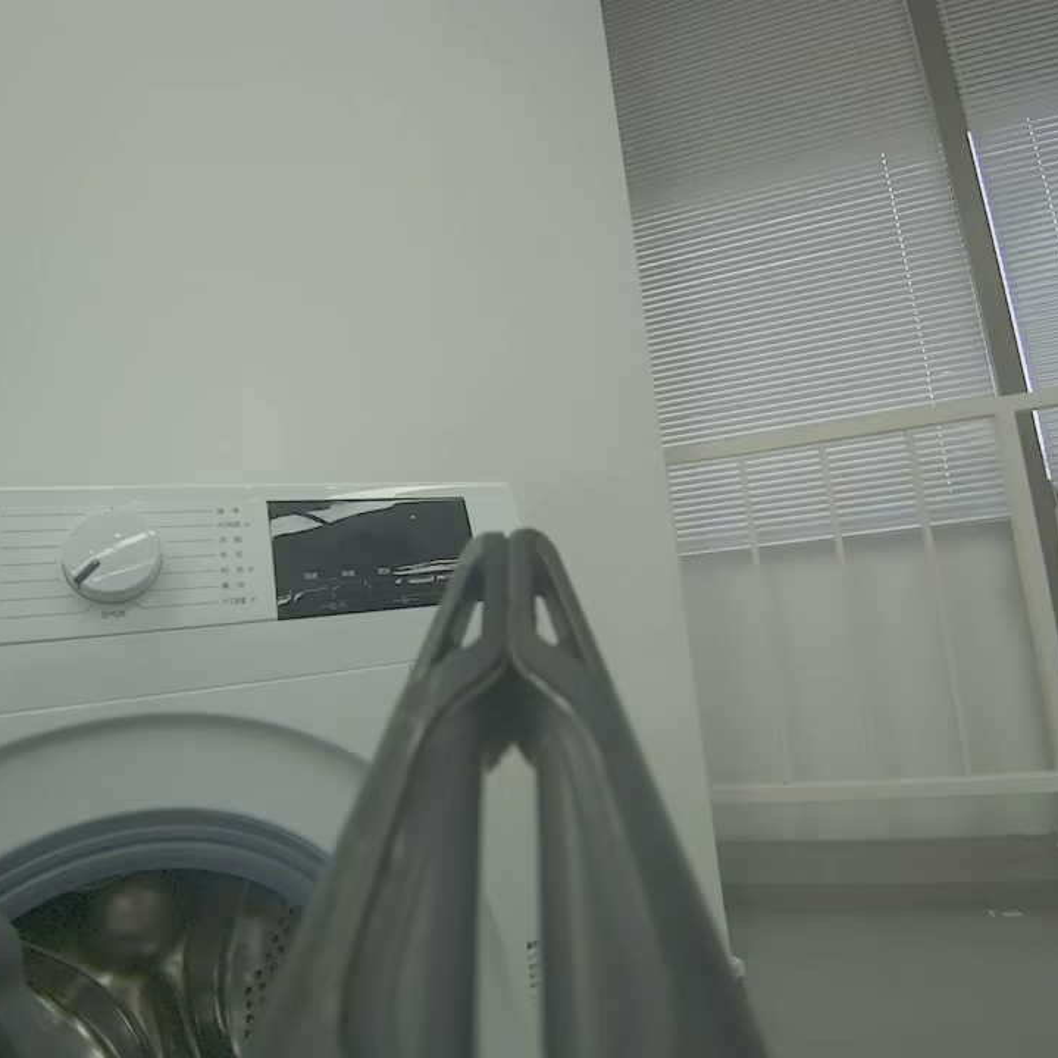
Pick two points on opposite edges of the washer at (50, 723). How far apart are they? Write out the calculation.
True span ≈ 27.2 cm
Endpoints: (47, 489), (53, 943)
Span in the image = sqrt((53 - 47)^2 + (943 - 489)^2) = 454 px
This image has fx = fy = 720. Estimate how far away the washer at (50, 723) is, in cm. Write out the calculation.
Depth = focal length * true span / span in the image = 720 * 27.2 / 454 = 43.1 cm
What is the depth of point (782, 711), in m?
1.786
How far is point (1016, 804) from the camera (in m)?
1.570
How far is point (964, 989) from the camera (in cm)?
119.2
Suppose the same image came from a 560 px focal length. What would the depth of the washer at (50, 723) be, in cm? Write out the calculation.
Depth = focal length * true span / span in the image = 560 * 27.2 / 454 = 33.6 cm
